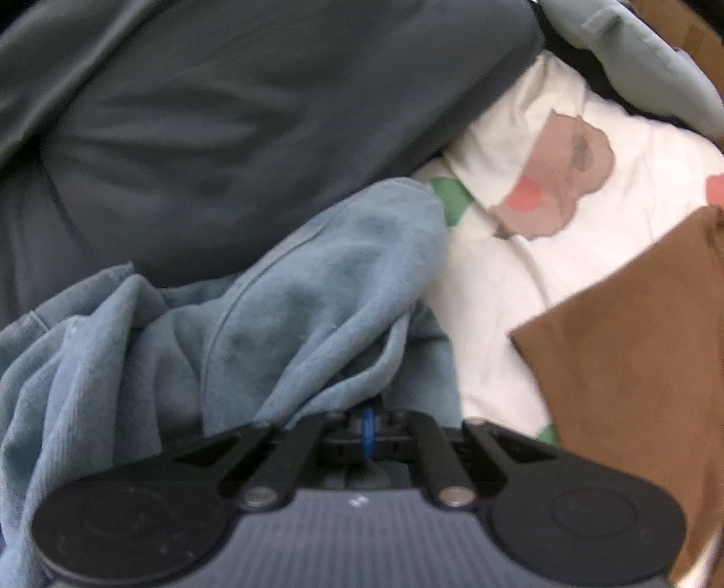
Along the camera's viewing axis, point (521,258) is 19.7 centimetres out.
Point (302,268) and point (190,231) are 9.5 centimetres apart.
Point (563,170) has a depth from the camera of 21.1 centimetres.
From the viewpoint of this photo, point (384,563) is 4.1 centimetres away.
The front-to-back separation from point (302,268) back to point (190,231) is 3.9 centimetres.
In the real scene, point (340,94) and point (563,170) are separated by 18.1 centimetres, point to point.
